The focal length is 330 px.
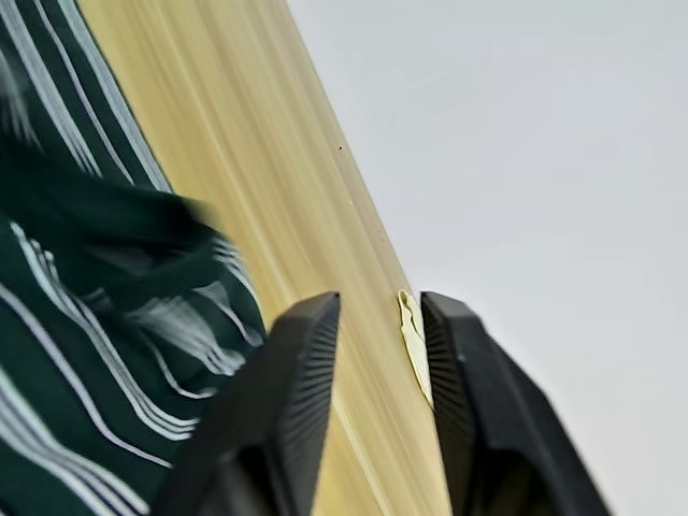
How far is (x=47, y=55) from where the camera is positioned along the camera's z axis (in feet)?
0.551

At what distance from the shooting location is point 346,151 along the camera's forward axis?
0.565 meters

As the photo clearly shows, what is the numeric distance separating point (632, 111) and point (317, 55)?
0.493 metres

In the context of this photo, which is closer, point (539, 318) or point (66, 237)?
point (66, 237)

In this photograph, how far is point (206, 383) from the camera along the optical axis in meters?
0.184

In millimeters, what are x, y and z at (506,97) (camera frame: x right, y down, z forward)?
(247, -274, 503)

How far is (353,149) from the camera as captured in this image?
0.576 metres

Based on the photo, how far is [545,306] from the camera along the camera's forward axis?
529 millimetres

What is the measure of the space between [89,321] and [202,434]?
4.98 inches

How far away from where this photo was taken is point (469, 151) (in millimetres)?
530

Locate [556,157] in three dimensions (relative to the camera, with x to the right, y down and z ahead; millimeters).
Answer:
(320, -180, 499)

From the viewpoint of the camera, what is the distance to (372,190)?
1.902ft

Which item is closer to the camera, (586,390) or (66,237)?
(66,237)

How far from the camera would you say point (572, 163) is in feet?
1.624

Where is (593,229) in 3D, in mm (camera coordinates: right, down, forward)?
(379, -70, 501)

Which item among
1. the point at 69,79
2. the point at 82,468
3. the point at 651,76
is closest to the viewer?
the point at 82,468

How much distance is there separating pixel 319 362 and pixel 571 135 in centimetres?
58.5

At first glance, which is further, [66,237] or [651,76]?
[651,76]

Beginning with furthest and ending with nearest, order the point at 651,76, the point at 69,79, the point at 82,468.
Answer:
the point at 651,76 > the point at 69,79 > the point at 82,468

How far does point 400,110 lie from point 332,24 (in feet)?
0.593

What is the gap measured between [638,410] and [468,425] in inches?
25.96

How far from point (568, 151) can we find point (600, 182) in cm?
6.7

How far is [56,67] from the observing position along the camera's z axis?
0.561 feet
